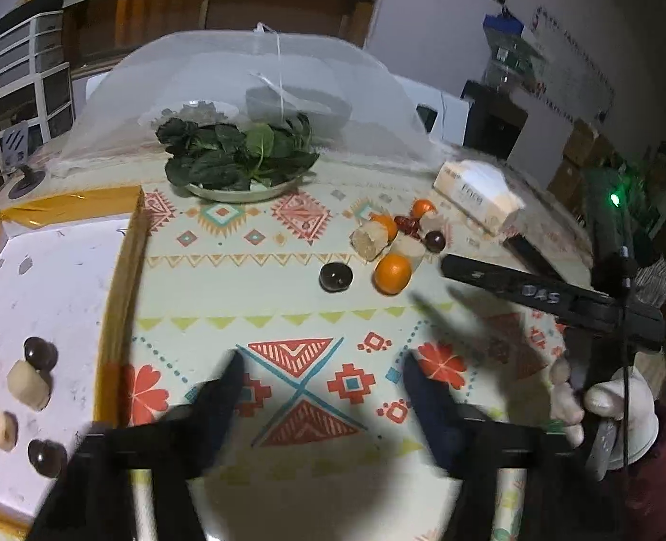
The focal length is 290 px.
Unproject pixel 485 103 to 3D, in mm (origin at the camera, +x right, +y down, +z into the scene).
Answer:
(823, -900, 1237)

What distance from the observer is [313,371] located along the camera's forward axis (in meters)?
0.205

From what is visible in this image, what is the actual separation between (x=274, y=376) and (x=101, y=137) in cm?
46.4

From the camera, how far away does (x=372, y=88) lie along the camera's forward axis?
0.439 metres

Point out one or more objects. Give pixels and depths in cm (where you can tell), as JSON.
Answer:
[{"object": "dark fruit", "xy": [335, 277], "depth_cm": 25.0}, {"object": "tissue pack", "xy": [479, 195], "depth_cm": 40.4}, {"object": "mesh food cover", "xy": [250, 77]}, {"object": "yellow-rimmed white tray", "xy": [63, 259]}]

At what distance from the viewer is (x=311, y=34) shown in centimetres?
108.5

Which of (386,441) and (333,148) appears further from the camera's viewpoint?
(333,148)

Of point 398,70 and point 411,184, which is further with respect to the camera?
point 398,70

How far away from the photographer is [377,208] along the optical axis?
38.0 centimetres

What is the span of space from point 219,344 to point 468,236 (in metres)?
0.354

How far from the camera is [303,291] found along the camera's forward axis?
257mm

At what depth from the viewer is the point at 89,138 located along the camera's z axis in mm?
315

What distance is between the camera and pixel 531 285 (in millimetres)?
143

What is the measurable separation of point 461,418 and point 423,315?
199 mm

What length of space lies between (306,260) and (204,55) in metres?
0.429

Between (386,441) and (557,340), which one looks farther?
(557,340)

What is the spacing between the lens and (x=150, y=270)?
0.754 ft

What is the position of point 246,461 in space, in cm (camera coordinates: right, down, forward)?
(-5.3, 11.9, 14.9)
